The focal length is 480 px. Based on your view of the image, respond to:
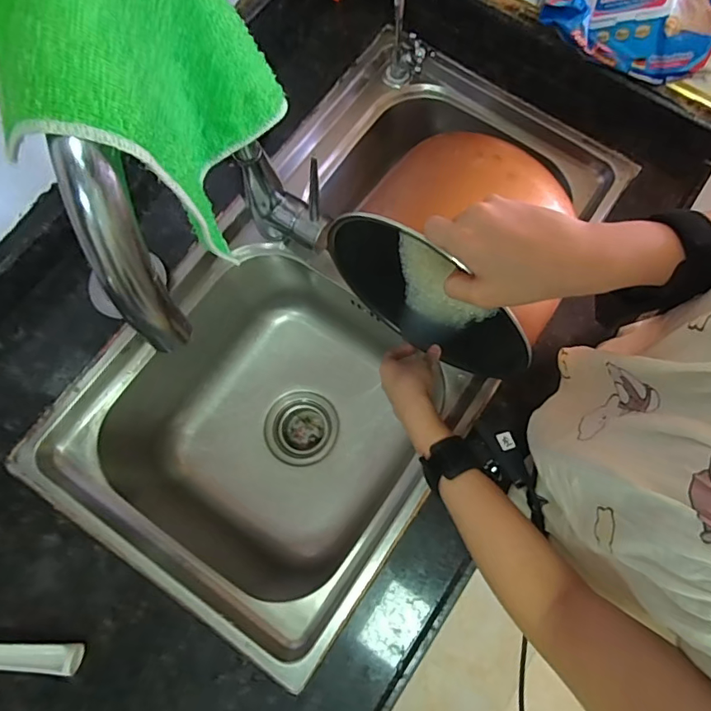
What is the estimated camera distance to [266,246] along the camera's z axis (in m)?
0.609

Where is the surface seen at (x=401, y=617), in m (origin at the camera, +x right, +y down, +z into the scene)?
(0.048, 0.260, 0.477)

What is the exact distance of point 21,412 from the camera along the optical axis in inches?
22.23

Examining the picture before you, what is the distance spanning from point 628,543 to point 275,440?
0.561m

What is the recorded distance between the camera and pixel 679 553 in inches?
7.58

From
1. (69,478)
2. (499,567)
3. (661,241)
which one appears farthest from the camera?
(69,478)

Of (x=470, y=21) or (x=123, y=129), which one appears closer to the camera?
(x=123, y=129)

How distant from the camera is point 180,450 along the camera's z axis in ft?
2.315

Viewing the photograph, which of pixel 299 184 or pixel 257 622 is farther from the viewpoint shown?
pixel 299 184

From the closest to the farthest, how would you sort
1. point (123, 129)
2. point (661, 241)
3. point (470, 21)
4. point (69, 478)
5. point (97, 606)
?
point (123, 129) < point (661, 241) < point (97, 606) < point (69, 478) < point (470, 21)

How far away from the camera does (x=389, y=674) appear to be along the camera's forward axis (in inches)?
18.36

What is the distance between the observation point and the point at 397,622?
476mm

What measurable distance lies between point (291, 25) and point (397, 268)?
37.2cm

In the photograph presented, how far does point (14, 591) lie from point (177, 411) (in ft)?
0.889

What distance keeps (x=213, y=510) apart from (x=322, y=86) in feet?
1.942

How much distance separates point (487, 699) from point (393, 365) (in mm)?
984

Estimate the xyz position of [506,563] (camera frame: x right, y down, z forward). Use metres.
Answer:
(0.109, 0.149, 0.337)

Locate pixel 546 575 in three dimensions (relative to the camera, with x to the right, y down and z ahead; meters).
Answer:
(0.133, 0.152, 0.322)

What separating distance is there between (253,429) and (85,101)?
1.933 ft

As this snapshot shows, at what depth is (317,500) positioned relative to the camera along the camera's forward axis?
0.698 metres

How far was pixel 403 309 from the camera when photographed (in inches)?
23.00

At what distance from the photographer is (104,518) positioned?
0.540 metres

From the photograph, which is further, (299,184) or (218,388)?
(218,388)
